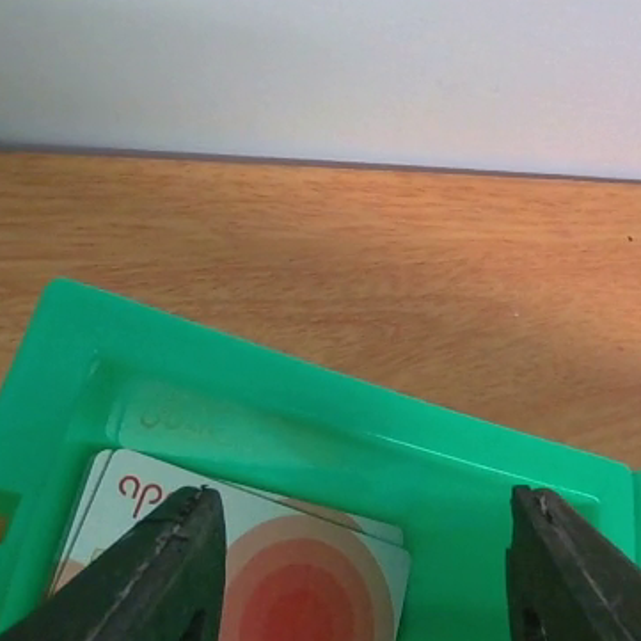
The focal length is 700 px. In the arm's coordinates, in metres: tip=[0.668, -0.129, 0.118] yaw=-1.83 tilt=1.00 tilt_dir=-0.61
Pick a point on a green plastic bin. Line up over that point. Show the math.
Green plastic bin: at (112, 373)
Where the gripper would land: (185, 566)
Error right in the picture ≈ -0.033 m
Error up in the picture ≈ 0.023 m
Picture right, in the arm's axes = (cos(yaw), sin(yaw)) = (cos(-1.83), sin(-1.83)) = (-0.256, -0.967)
Picture up, in the arm's axes = (-sin(yaw), cos(yaw)) = (0.967, -0.256)
Move = error right × picture right + error up × picture up = -0.033 × (-0.256, -0.967) + 0.023 × (0.967, -0.256) = (0.031, 0.026) m
Goal = tip + move = (0.668, -0.129) + (0.031, 0.026) = (0.699, -0.103) m
Length of the move = √(0.031² + 0.026²) = 0.040 m
Lined up to begin with (within 0.02 m)? 0.040 ≥ 0.02, so no
